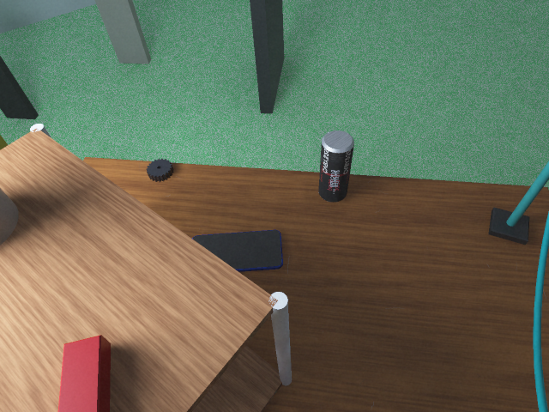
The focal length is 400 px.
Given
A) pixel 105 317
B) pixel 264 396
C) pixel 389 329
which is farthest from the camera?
pixel 389 329

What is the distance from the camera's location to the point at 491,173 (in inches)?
67.10

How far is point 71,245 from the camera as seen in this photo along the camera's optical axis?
39.7 cm

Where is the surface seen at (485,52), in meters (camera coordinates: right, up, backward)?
(1.201, 0.870, -2.260)

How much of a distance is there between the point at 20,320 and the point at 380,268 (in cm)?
49.6

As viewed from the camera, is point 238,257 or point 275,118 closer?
point 238,257

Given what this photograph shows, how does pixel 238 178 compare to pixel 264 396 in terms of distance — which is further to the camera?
pixel 238 178

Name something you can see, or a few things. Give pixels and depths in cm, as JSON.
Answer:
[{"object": "can", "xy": [335, 165], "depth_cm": 65.5}, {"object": "gear", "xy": [159, 170], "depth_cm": 78.8}, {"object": "phone", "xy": [246, 249], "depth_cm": 67.4}]

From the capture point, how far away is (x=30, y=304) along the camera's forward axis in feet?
1.18

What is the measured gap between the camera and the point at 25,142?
1.627 feet

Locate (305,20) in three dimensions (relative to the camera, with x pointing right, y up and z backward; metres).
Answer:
(0.203, 1.207, -2.586)

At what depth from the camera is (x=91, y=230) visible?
16.04 inches

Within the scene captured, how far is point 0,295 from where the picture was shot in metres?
0.37

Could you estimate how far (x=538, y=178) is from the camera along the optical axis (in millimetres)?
584

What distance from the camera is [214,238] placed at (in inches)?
27.21

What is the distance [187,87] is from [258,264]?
1.78m

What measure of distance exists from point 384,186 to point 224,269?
470mm

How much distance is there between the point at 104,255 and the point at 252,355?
274mm
